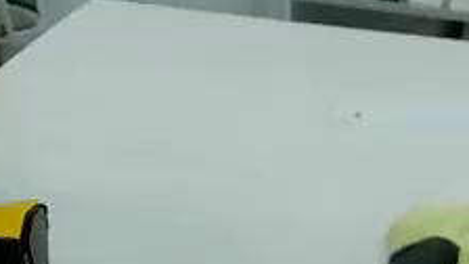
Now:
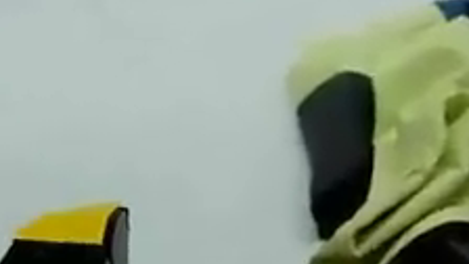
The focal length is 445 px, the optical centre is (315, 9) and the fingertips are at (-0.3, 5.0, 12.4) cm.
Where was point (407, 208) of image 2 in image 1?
out of view
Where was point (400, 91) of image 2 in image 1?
out of view
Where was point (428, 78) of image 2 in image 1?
out of view
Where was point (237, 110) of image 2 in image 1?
[335, 242]
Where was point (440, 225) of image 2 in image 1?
out of view
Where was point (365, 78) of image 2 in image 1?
[454, 246]
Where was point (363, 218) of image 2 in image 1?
out of view
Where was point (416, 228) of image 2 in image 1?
out of view
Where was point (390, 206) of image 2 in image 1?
out of view
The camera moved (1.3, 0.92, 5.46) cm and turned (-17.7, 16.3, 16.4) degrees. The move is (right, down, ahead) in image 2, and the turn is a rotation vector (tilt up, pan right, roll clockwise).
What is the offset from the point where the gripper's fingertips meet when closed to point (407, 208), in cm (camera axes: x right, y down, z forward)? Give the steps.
Match in image 1: out of view, so can't triangulate
Depth: about 15.7 cm
Right of the camera: about 3.5 cm
Down from the camera: about 7.7 cm
Offset = (right, down, depth) - fingertips = (3.5, 7.7, 15.7) - (-0.3, 5.0, 12.4) = (3.8, 2.7, 3.3) cm
Would closing now pinch that exact spot? no
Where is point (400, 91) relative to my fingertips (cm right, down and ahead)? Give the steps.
Match in image 1: out of view, so can't triangulate
Depth: about 25.1 cm
Right of the camera = (x - centre x) * depth / focal length = (400 - 315) * 25.1 / 445 = 4.8 cm
Down from the camera = (y - centre y) * depth / focal length = (91 - 9) * 25.1 / 445 = 4.6 cm
Offset = (right, down, depth) - fingertips = (4.8, 4.6, 25.1) - (-0.3, 5.0, 12.4) = (5.1, -0.4, 12.7) cm
Would closing now pinch that exact spot? no
